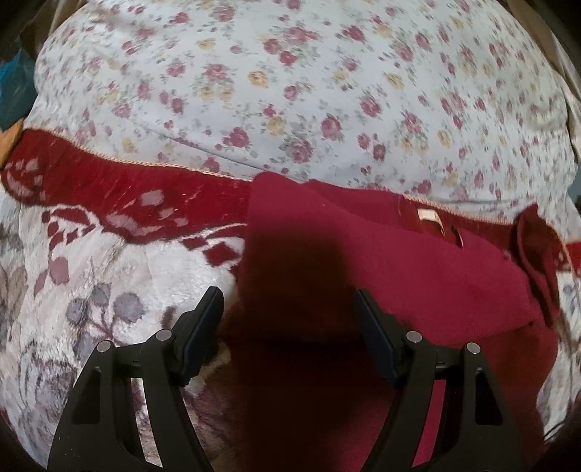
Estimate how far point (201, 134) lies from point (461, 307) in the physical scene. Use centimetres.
31.1 cm
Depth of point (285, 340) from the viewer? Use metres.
0.114 m
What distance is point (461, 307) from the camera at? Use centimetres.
11.2 cm
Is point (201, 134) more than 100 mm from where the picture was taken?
yep
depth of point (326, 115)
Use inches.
9.1 in
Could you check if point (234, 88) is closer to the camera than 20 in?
yep
